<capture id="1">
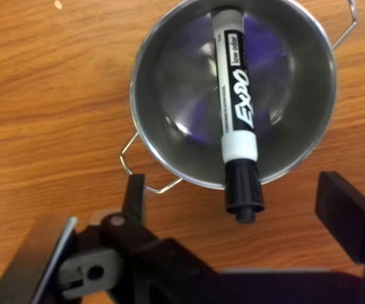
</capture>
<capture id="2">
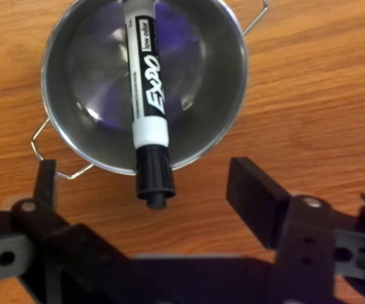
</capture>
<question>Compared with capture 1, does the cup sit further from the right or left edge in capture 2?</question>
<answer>Right</answer>
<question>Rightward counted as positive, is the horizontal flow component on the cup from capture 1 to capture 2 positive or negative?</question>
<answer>Negative</answer>
